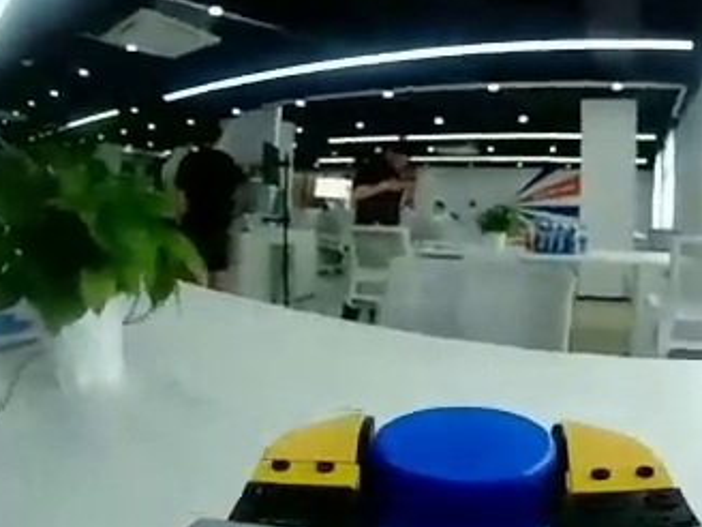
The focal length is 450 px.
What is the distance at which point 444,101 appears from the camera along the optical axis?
4.59 metres

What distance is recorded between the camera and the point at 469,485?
75mm

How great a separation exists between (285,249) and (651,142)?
4.12 meters

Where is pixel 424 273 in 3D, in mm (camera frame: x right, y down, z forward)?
(173, 23, 1058)

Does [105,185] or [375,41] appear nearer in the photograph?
[105,185]

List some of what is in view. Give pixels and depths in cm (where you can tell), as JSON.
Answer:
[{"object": "blue cap", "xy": [465, 480], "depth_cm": 7.5}, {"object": "potted plant", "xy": [71, 258]}]

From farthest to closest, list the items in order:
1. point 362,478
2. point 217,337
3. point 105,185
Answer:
1. point 217,337
2. point 105,185
3. point 362,478

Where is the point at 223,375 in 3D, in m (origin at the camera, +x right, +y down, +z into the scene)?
(-0.209, 0.180, 0.693)

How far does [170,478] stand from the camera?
0.40 metres

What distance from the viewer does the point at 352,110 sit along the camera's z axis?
4.98 metres

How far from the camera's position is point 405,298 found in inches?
42.50

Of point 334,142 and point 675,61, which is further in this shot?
point 334,142

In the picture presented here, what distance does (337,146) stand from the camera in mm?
5251

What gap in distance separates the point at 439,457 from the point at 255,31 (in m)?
4.25

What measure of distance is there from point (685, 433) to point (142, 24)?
433.4 cm

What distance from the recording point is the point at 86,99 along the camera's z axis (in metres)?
4.82

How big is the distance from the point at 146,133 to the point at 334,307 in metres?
3.19

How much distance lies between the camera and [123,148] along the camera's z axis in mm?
4980
